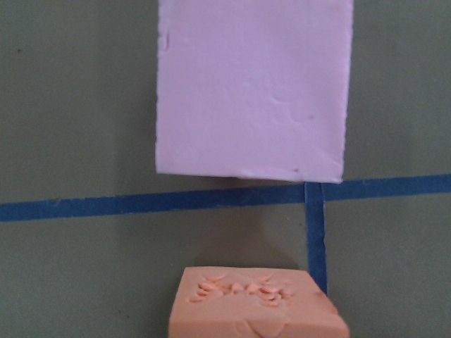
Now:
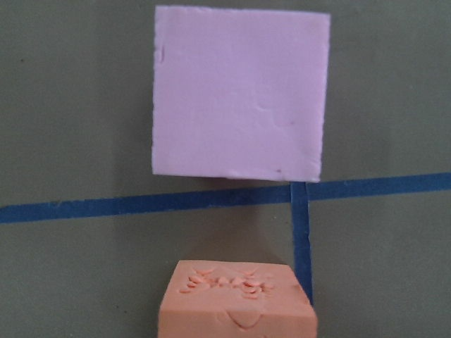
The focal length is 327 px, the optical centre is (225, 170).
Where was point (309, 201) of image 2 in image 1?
[325, 202]
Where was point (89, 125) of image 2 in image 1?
[90, 119]
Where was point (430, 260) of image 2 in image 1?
out of view
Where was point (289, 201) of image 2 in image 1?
[303, 201]
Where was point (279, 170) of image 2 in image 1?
[296, 170]
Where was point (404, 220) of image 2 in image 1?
[427, 223]
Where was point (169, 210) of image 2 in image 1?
[174, 210]
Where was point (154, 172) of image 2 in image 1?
[158, 171]
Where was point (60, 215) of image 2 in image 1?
[59, 214]
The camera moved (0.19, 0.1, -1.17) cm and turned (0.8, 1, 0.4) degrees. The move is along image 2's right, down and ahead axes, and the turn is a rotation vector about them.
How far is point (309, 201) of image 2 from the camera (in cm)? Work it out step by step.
Same point in image 1: (325, 202)
Lens distortion: small
With the camera's turn undone = (325, 202) rotated by (-0.8, -1, -0.4) degrees = (319, 206)
Parallax in x = 319 - 309 = 10 px
Pixels from centre = 319 - 225 = 94 px
Depth = (focal length × move right - pixels from centre × move ahead) / parallax = (327 × 0.19 - 94 × (-1.17)) / 10 = (62.13 - (-109.98)) / 10 = 172.11 / 10 = 17.2 cm
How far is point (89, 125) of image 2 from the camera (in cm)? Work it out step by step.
Same point in image 1: (90, 119)
Lens distortion: small
With the camera's turn undone = (90, 119) rotated by (-0.8, -1, -0.4) degrees = (83, 124)
Parallax in x = 83 - 89 = -6 px, too small to triangulate
Depth by eye ≈ 17.4 cm
